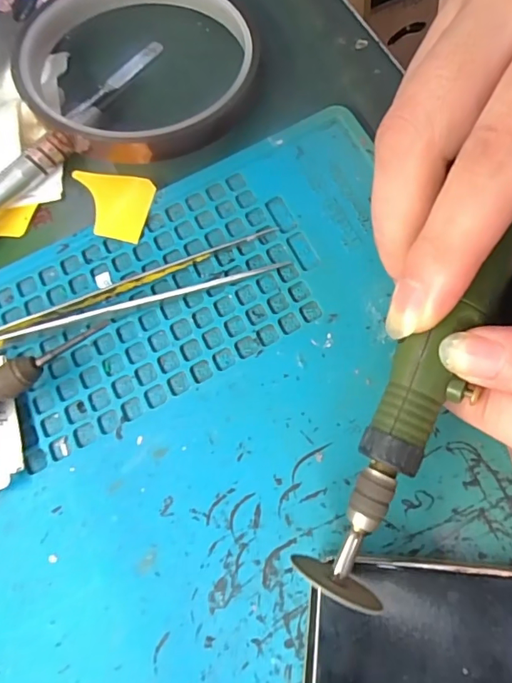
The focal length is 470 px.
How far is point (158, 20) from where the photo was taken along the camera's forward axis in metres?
0.194

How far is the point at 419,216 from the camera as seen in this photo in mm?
119

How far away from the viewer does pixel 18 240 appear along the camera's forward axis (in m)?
0.182

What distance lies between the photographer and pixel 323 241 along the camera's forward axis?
0.518ft

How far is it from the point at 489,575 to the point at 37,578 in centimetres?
12.7

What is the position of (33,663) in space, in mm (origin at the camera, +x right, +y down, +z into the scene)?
(-58, 86, 146)

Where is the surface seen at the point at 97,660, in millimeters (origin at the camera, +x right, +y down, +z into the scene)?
(-40, 86, 144)

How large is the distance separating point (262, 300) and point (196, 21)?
127mm

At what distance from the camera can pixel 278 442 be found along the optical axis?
0.147 meters

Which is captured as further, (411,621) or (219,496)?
(219,496)

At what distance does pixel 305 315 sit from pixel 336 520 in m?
0.063

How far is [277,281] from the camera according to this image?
158 mm

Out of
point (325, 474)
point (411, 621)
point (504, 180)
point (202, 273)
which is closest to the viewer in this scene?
point (504, 180)

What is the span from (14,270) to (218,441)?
3.69 inches

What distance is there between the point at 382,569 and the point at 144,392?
8.8cm

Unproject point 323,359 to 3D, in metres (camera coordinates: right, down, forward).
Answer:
(0.023, 0.005, 0.150)

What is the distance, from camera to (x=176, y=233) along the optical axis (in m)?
0.169

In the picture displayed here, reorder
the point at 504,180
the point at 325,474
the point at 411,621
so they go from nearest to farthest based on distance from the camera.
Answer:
1. the point at 504,180
2. the point at 411,621
3. the point at 325,474

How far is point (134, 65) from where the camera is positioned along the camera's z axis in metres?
0.191

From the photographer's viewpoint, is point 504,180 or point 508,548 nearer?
point 504,180

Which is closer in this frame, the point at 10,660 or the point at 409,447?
the point at 409,447

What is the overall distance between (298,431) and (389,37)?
1.005 meters

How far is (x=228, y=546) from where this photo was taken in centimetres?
14.3
